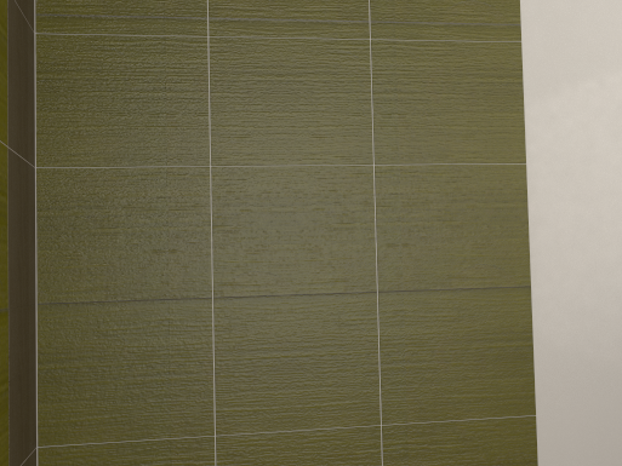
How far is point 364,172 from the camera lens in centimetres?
349

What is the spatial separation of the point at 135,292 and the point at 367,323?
732 mm

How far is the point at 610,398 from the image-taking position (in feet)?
11.7

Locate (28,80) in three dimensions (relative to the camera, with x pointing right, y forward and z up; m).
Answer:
(-0.82, 3.23, 0.45)

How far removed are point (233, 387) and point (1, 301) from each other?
2.99ft

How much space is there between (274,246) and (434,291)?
54cm

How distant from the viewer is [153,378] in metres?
3.38

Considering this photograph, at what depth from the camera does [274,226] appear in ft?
11.3

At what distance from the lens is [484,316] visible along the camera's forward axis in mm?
3511

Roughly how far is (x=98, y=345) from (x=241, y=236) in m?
0.54

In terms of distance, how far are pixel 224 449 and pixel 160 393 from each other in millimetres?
263

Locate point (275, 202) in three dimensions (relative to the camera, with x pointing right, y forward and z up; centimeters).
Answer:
(-11, 345, 10)

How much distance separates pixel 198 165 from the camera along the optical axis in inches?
135

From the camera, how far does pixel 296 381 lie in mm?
3433

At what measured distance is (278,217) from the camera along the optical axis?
3.45 metres

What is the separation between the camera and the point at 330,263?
3461 mm

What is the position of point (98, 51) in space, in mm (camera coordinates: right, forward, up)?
(-654, 3406, 566)

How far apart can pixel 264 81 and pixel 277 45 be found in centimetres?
13
